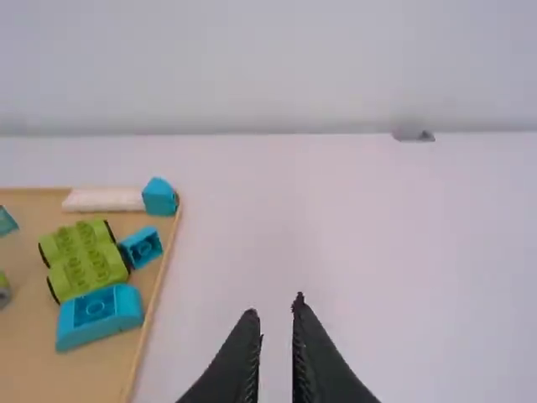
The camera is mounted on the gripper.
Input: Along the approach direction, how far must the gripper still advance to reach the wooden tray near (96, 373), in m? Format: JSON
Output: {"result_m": 0.089}
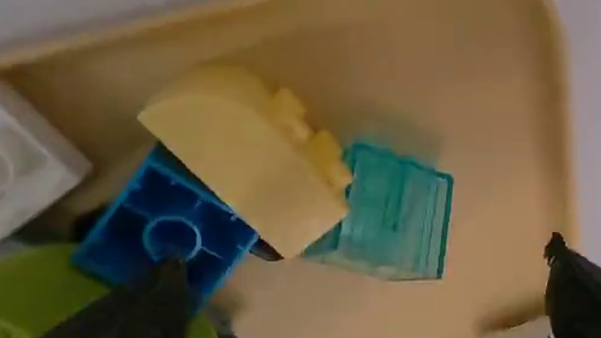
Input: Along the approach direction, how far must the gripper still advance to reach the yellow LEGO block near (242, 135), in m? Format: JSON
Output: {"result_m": 0.020}
